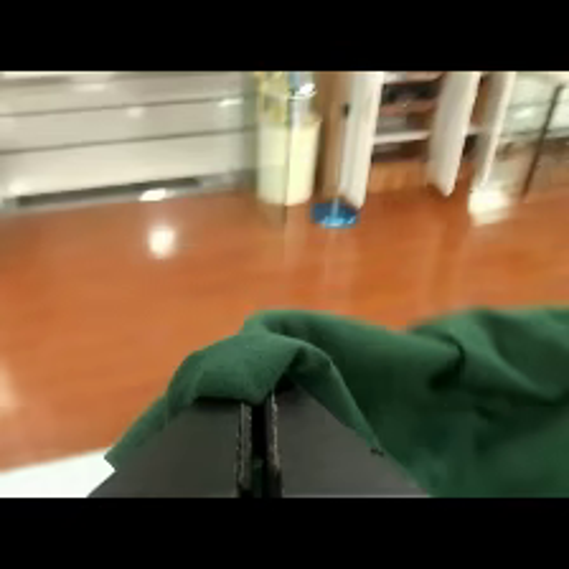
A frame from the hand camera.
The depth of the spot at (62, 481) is 82.8 cm.
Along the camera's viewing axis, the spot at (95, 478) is 83.3 cm out.
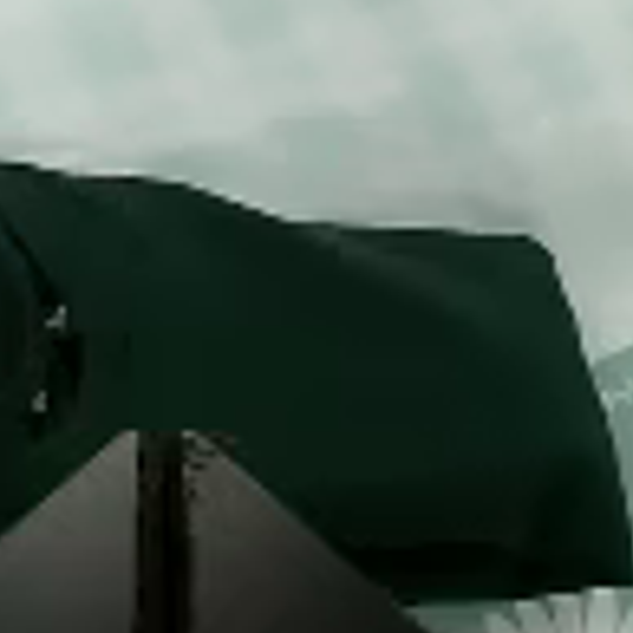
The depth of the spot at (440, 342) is 62.0 cm.
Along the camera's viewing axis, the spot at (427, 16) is 76.4 cm out.
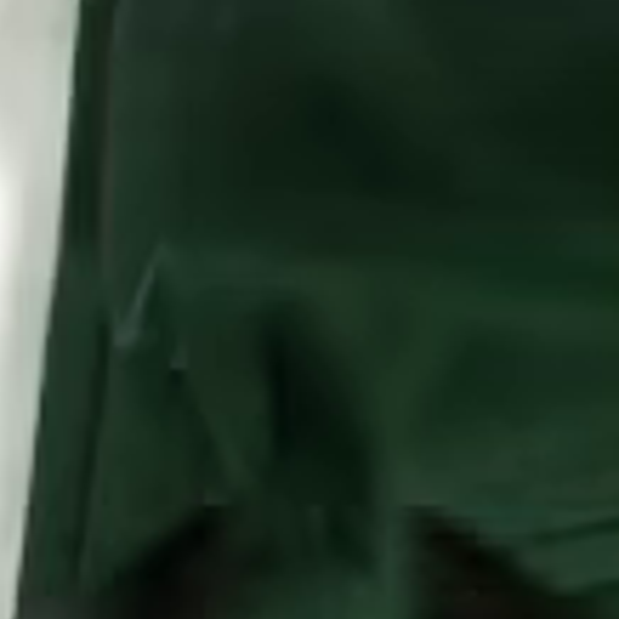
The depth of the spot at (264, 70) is 23.4 cm.
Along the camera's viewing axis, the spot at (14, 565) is 24.5 cm out.
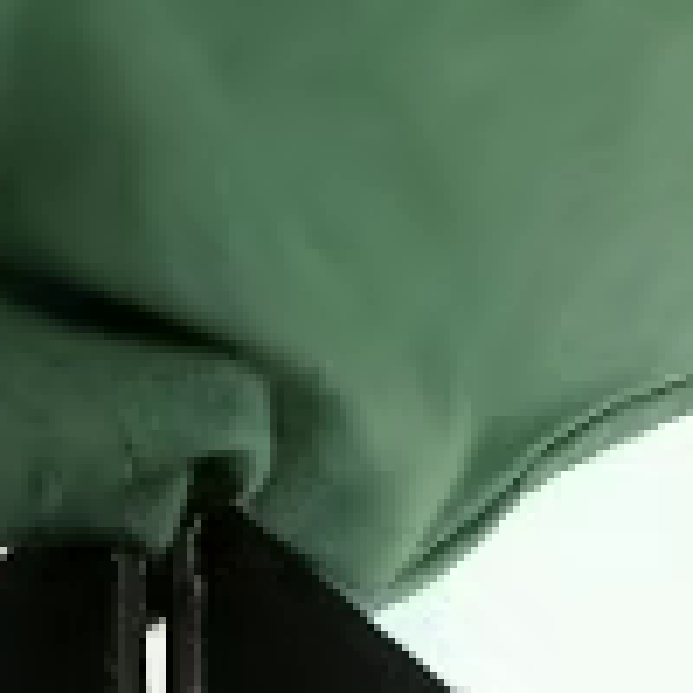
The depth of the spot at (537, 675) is 37.3 cm.
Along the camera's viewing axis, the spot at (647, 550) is 37.2 cm out.
